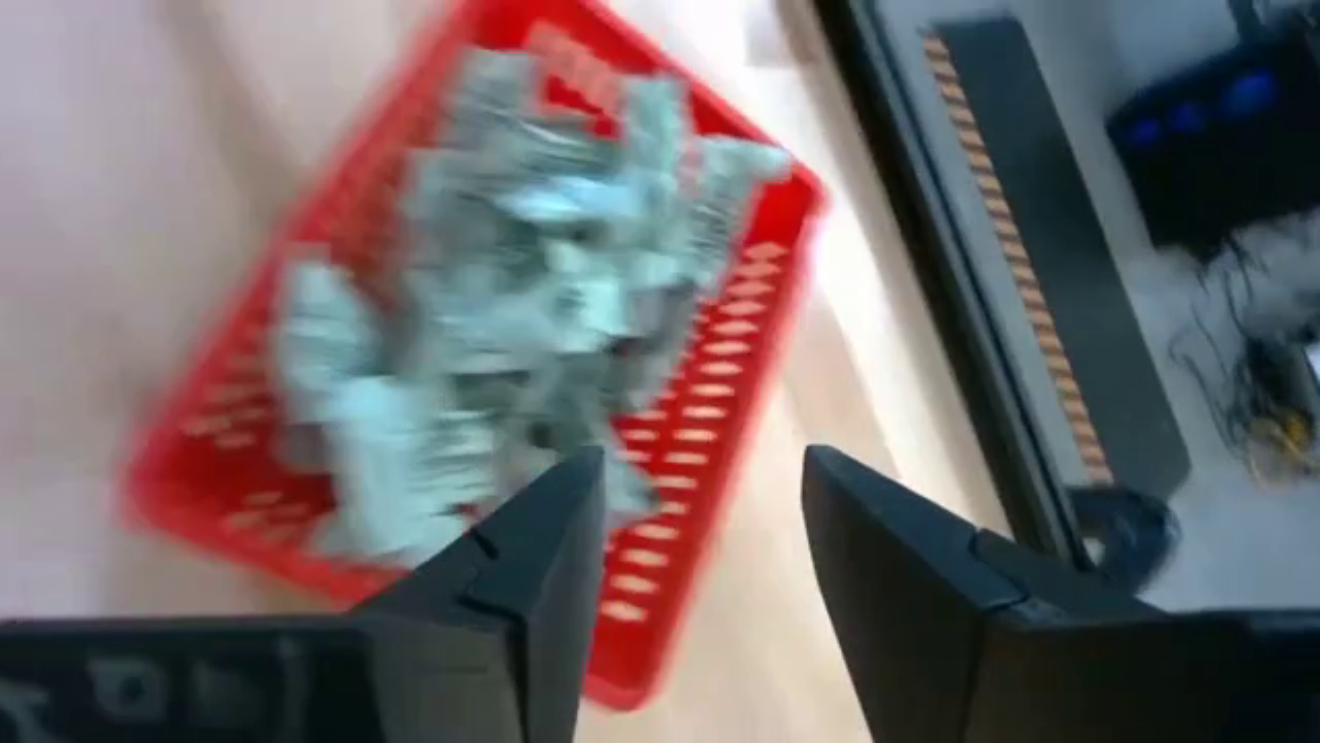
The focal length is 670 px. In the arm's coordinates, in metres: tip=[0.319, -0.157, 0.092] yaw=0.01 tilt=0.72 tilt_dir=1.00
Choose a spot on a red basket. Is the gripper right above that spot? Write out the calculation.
Red basket: at (213, 494)
Going straight down, the gripper lands at: (540, 502)
Offset right in the picture: about -0.078 m
Offset up in the picture: about -0.001 m
Picture right, in the arm's axes = (cos(yaw), sin(yaw)) = (cos(0.01), sin(0.01)) = (1.000, 0.010)
Picture up, in the arm's axes = (-sin(yaw), cos(yaw)) = (-0.010, 1.000)
Move = offset right * picture right + offset up * picture up = -0.078 * (1.000, 0.010) + (-0.001) * (-0.010, 1.000) = (-0.078, -0.002) m
Goal = tip + move = (0.319, -0.157) + (-0.078, -0.002) = (0.241, -0.159) m
Length of the move = sqrt((-0.078)^2 + (-0.002)^2) = 0.078 m
Lined up (within 0.02 m)? 0.078 >= 0.02, so no
